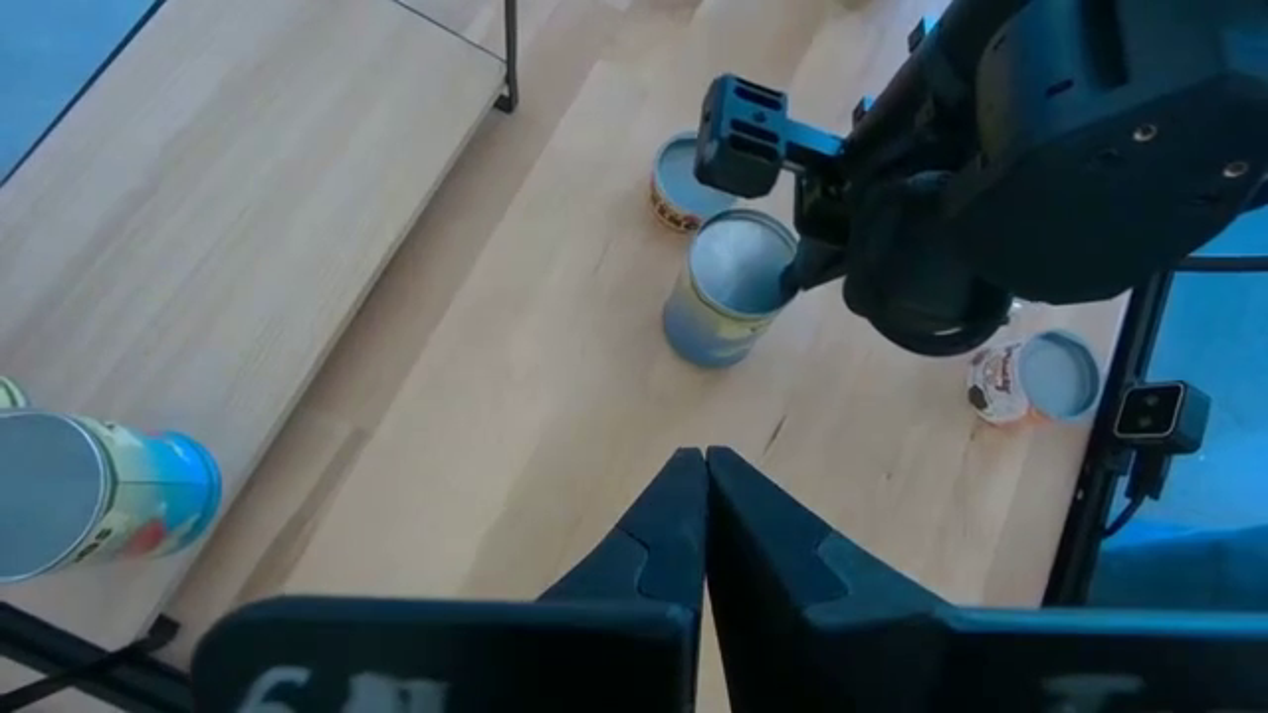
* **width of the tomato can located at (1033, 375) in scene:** 0.06 m
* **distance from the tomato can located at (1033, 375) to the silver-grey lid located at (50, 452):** 0.53 m
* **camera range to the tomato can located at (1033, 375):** 0.43 m
